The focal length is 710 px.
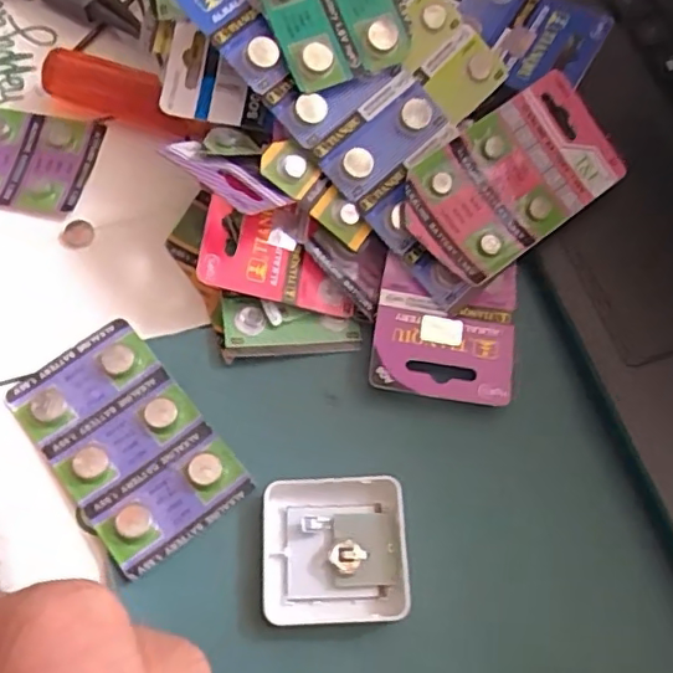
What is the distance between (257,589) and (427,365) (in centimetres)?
9.6

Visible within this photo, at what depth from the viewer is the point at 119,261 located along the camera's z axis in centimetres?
28.4

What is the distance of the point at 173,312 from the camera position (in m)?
0.273

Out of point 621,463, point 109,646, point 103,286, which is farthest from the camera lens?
point 103,286

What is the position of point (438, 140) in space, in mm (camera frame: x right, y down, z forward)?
(38, -73, 265)

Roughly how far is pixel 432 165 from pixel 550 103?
59 mm

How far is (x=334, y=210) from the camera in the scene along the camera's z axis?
0.264 m

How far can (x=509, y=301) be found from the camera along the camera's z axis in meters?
0.267

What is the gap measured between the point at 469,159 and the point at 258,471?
136 millimetres

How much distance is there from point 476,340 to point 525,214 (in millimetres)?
51

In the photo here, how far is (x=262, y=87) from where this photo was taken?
10.15 inches

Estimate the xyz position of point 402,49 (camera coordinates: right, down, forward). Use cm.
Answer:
(2.5, -10.7, 26.5)

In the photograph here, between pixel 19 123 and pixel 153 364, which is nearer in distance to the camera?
pixel 153 364

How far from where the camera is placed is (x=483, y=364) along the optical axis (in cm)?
25.9

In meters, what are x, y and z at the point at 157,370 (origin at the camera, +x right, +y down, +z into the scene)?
(-0.065, 0.012, 0.260)

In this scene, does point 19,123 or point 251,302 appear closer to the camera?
point 251,302

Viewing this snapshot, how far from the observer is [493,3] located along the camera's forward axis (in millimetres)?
294

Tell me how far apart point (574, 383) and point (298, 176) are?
124 millimetres

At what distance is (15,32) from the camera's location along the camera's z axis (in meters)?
0.331

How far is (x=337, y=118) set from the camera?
261mm

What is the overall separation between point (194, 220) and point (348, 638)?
16.9 centimetres

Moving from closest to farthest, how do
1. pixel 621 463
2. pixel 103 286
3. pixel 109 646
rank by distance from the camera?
pixel 109 646 < pixel 621 463 < pixel 103 286
